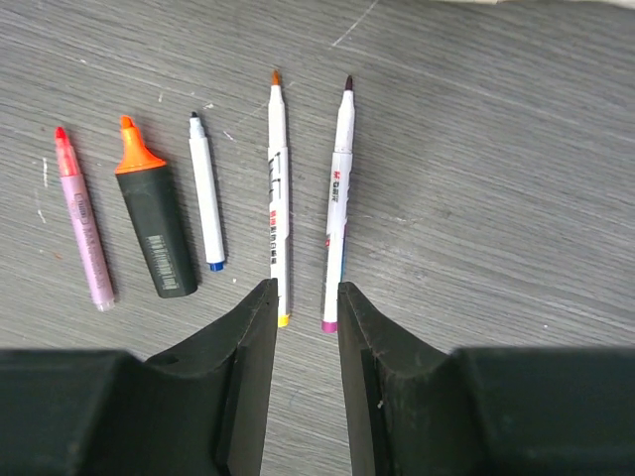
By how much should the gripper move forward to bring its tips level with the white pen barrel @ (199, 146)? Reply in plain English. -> Approx. 8.3 cm.
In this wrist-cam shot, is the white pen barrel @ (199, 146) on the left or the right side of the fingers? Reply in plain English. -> The white pen barrel @ (199, 146)? left.
